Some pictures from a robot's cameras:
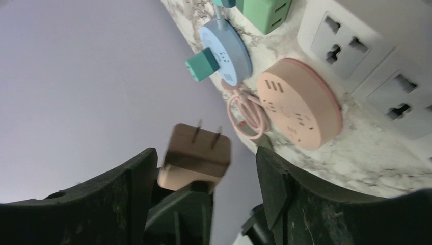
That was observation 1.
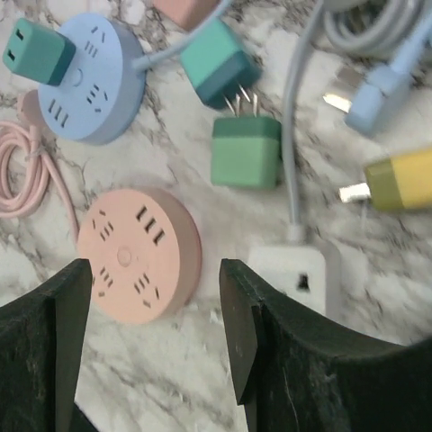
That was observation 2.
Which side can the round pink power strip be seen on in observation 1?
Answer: right
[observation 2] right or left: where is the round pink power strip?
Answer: left
